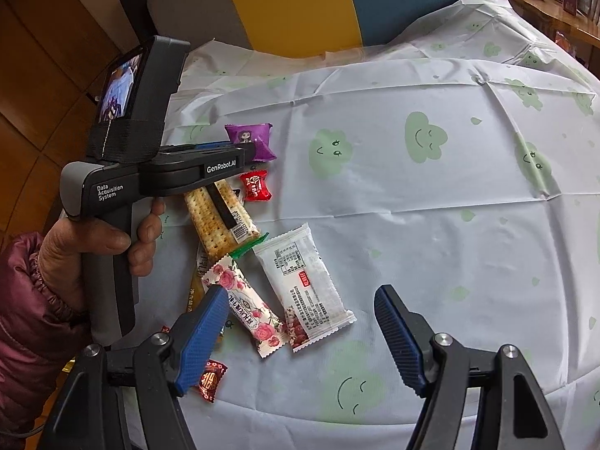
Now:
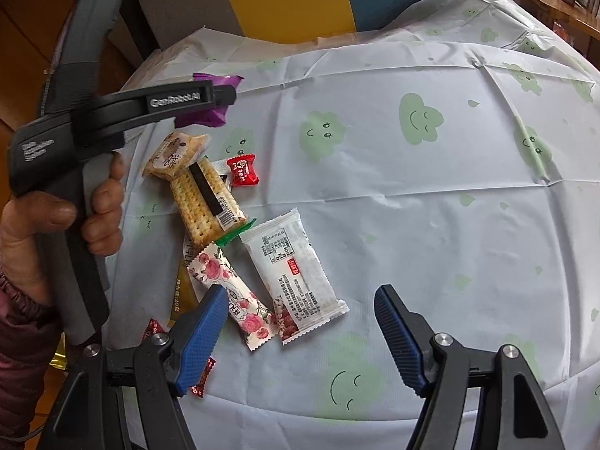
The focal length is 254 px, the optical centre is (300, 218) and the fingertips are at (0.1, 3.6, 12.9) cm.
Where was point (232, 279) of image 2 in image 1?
[246, 290]
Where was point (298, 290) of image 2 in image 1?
[309, 301]
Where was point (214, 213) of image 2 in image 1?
[229, 226]
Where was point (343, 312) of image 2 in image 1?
[351, 322]
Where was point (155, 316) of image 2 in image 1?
[167, 322]
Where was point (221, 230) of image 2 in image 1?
[235, 243]
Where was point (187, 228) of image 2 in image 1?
[201, 240]
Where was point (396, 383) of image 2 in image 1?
[398, 388]
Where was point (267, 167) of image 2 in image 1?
[279, 183]
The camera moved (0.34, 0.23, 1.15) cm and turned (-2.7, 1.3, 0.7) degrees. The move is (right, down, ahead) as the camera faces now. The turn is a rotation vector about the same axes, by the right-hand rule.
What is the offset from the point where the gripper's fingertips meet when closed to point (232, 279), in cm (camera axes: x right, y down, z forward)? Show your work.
Match in image 1: (246, 290)
Lens distortion: small
Corrected for the turn = (246, 290) rotated by (2.7, -1.3, -0.7) degrees = (241, 278)
Shift in x = 241 - 232 = 9 px, too small to triangulate
Depth: about 17.3 cm
Right of the camera: about -4.8 cm
Down from the camera: about 4.3 cm
Offset = (right, down, depth) - fingertips = (-4.8, 4.3, 17.3) - (0.1, 3.6, 12.9) = (-4.9, 0.7, 4.4) cm
Between the fingers? no
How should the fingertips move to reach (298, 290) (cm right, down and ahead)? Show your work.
Match in image 1: (309, 301)
Lens distortion: small
Corrected for the turn = (309, 301) rotated by (2.7, -1.3, -0.7) degrees = (304, 288)
Shift in x = 304 - 298 = 6 px, too small to triangulate
Depth: about 16.6 cm
Right of the camera = (x - centre x) * depth / focal length = (298 - 300) * 16.6 / 254 = -0.1 cm
Down from the camera = (y - centre y) * depth / focal length = (290 - 218) * 16.6 / 254 = 4.7 cm
Offset = (right, down, depth) - fingertips = (-0.1, 4.7, 16.6) - (0.1, 3.6, 12.9) = (-0.2, 1.1, 3.7) cm
Between the fingers? no
